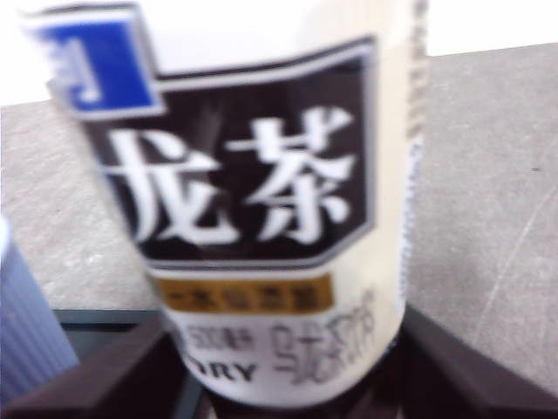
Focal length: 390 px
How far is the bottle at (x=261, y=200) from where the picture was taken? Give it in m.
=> The bottle at (x=261, y=200) appears at a camera distance of 0.051 metres.
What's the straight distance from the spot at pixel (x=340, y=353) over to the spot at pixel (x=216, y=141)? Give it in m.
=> From the spot at pixel (x=340, y=353) to the spot at pixel (x=216, y=141) it is 0.045 metres.
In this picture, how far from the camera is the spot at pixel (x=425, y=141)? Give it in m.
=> The spot at pixel (x=425, y=141) sits 0.349 metres from the camera.
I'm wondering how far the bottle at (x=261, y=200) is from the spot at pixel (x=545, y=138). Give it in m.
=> distance from the spot at pixel (x=545, y=138) to the bottle at (x=261, y=200) is roughly 0.352 metres
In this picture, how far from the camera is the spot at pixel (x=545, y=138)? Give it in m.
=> The depth of the spot at pixel (x=545, y=138) is 0.324 metres.
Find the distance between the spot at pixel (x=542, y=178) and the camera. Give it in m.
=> From the lens, the spot at pixel (x=542, y=178) is about 0.282 metres away.
